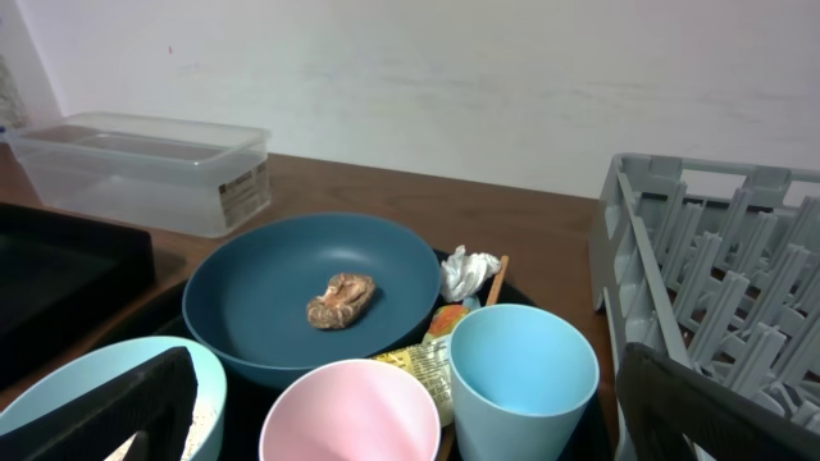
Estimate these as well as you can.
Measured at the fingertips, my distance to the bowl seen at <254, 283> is 31.9cm.
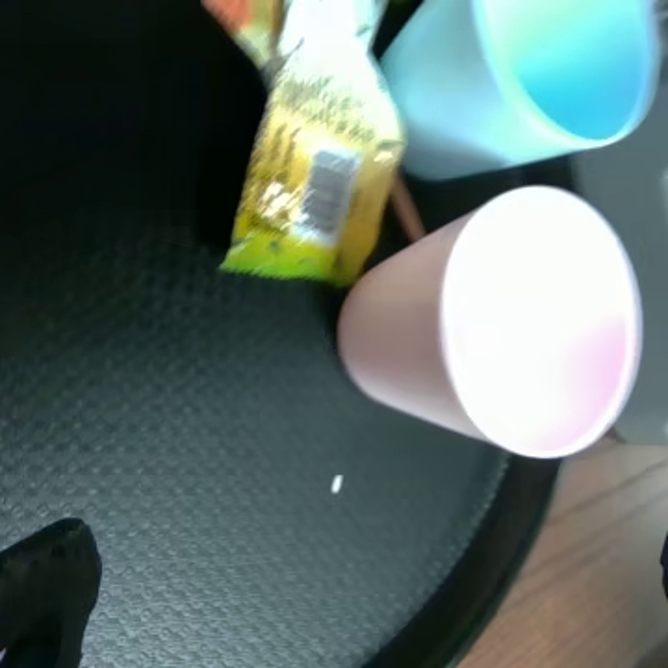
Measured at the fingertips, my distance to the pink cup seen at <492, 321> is 8.4cm.
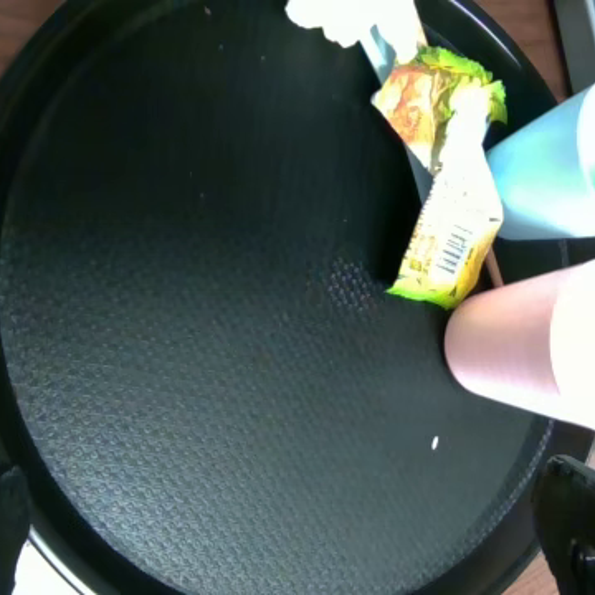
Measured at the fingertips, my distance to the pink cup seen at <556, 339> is 17.3cm.
